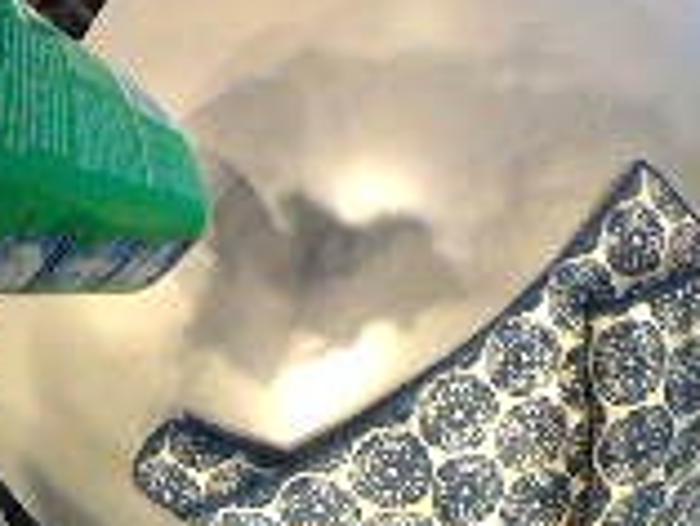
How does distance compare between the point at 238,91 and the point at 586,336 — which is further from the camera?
the point at 238,91

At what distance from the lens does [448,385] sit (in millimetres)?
170

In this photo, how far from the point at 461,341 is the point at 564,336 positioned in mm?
54

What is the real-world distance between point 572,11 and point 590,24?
0.02 metres

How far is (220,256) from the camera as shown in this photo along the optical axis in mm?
205

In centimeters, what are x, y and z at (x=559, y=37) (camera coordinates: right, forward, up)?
(14.4, 16.6, 13.7)

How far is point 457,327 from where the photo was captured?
177 mm

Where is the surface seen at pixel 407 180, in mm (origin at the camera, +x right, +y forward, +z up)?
(33, 185, 45)

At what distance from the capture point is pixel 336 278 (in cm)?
19.0

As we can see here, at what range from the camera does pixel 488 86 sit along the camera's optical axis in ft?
0.58

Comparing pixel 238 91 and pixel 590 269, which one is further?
pixel 238 91

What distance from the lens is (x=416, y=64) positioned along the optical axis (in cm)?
18.6

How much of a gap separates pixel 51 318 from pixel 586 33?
18.56 inches

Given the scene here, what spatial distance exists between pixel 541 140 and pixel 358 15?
153 mm

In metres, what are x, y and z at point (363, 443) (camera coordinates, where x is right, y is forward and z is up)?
(0.007, 0.159, -0.087)

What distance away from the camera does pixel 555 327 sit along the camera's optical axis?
165 millimetres

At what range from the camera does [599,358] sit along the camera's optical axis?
14.1 cm

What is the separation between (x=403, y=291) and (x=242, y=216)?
0.347ft

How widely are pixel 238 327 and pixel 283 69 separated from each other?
6.86 inches

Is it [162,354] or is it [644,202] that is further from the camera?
[162,354]

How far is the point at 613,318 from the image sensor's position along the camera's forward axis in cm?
13.7
